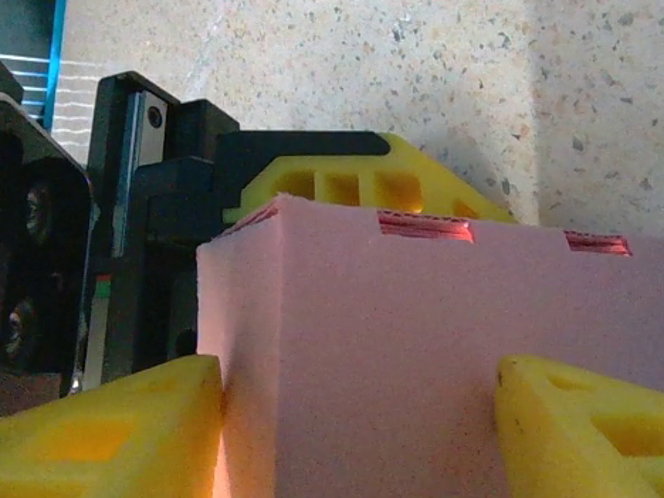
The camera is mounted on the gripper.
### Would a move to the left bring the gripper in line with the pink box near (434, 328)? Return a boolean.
False

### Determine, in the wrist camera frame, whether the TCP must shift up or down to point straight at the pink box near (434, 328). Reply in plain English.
The answer is up.

